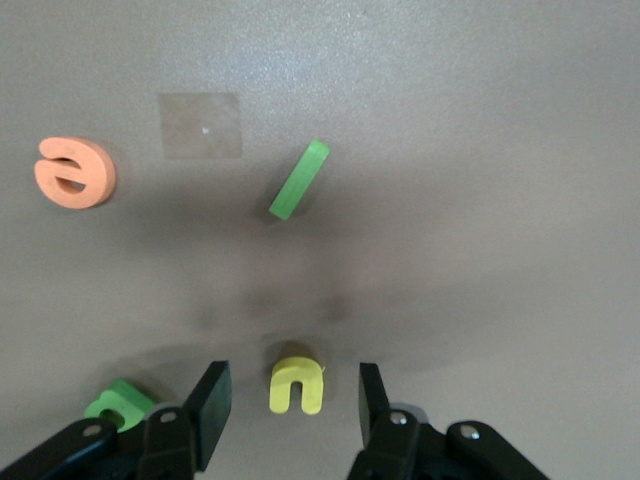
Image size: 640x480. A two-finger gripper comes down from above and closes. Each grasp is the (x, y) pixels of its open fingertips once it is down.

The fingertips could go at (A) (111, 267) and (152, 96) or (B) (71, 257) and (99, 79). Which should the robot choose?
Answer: B

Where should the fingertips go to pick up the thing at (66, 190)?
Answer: [[58, 105], [99, 231]]

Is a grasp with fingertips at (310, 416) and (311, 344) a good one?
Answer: Yes

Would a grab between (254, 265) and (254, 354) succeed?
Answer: No

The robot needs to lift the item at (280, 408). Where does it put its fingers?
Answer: [[246, 380], [345, 382]]

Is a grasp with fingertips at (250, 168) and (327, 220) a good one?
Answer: Yes

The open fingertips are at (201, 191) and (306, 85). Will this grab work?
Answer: No

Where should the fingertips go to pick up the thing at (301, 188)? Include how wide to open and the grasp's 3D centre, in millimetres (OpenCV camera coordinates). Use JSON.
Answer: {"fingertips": [[265, 157], [332, 200]], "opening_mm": 31, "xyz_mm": [-9, -24, 150]}

